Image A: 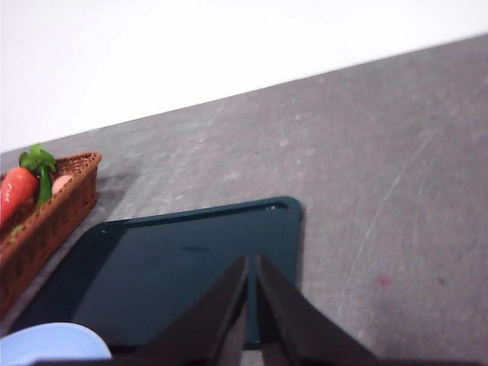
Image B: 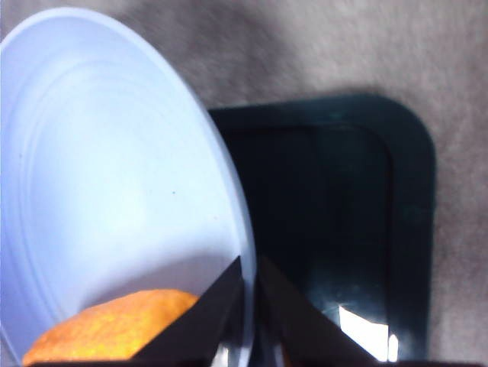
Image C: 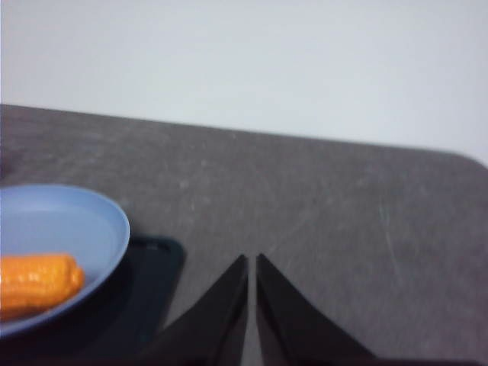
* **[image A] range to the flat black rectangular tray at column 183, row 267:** 32 centimetres
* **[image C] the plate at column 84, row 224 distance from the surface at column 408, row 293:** 34 centimetres
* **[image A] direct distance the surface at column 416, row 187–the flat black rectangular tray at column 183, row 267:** 23 centimetres
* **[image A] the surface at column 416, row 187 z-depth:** 32 centimetres
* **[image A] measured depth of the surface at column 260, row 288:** 10 centimetres
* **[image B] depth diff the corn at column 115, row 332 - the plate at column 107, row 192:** -5 centimetres
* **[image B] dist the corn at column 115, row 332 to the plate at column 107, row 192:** 7 centimetres
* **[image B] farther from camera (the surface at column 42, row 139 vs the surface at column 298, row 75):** The surface at column 42, row 139
